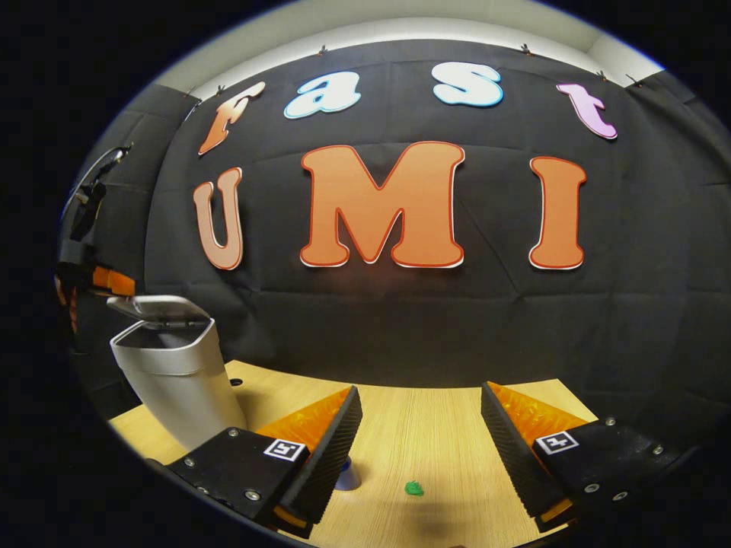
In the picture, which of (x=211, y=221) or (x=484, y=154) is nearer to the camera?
(x=484, y=154)

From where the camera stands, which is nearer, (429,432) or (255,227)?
(429,432)

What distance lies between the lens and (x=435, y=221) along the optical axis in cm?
46.2

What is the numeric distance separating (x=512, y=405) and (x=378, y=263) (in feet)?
1.409

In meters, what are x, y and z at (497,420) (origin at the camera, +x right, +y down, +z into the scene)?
(0.063, 0.086, 0.088)

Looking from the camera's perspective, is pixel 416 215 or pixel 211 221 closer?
pixel 416 215

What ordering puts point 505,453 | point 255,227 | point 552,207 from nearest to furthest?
point 505,453 < point 552,207 < point 255,227

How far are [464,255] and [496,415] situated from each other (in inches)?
16.40

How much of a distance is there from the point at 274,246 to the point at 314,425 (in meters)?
0.534

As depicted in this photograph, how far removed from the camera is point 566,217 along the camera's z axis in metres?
0.380

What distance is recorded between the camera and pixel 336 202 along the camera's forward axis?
50.1cm

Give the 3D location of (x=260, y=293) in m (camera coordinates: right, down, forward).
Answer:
(-0.285, 0.056, 0.608)

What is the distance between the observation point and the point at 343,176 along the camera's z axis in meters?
0.490

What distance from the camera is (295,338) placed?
0.617 meters

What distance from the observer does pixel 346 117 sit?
482mm

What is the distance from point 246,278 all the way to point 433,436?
24.64 inches

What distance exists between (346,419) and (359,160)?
525mm

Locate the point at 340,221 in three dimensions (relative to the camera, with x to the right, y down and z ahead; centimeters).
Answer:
(-5.5, -12.5, 50.6)

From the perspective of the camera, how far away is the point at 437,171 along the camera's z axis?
446mm

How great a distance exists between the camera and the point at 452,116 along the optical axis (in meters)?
0.421

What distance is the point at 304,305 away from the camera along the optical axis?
57.7cm

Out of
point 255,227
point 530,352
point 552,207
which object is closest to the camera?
point 552,207

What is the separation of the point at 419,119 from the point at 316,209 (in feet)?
1.102
